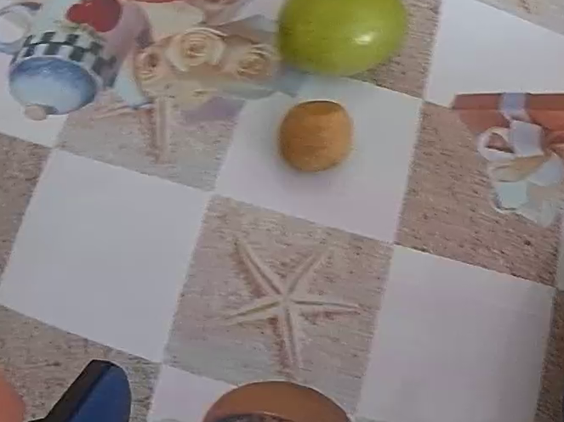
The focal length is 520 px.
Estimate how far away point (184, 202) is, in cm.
17.7
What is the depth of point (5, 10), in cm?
18.8
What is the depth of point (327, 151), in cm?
17.3
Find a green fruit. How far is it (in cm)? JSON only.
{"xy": [339, 25], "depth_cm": 17.3}
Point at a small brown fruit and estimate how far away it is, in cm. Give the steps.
Pixel: (316, 129)
Endpoints: (278, 136), (351, 136)
Apparent size = 351 - 278 = 73 px
Physical size: about 2.5 cm
Distance from the camera = focal length * physical size / apparent size = 520 * 2.5 / 73 = 17.8 cm
